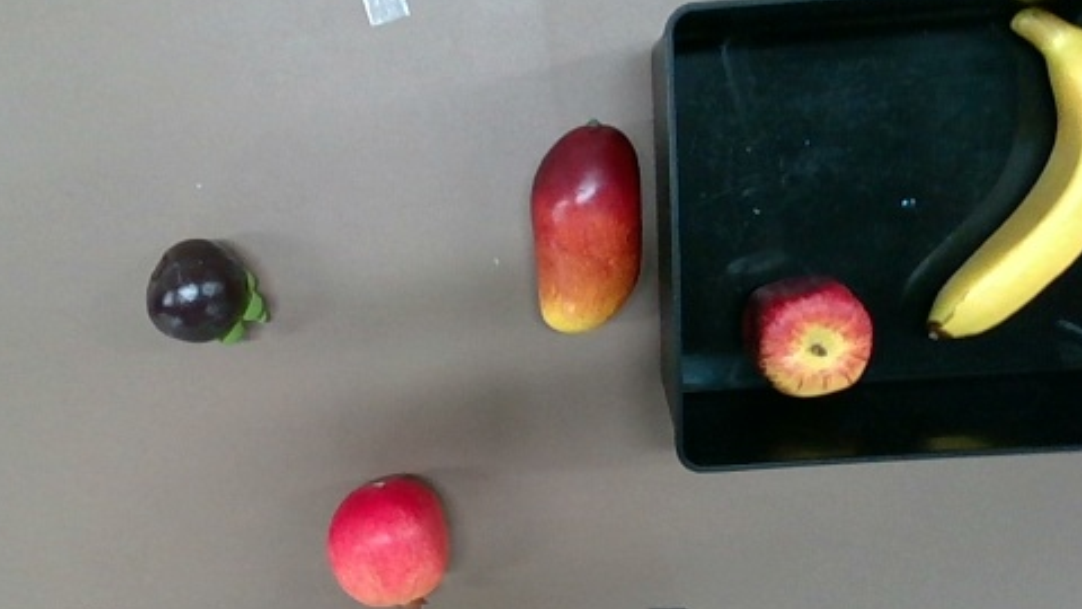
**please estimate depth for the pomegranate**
About 52.9 cm.

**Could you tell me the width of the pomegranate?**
Approximately 7.6 cm.

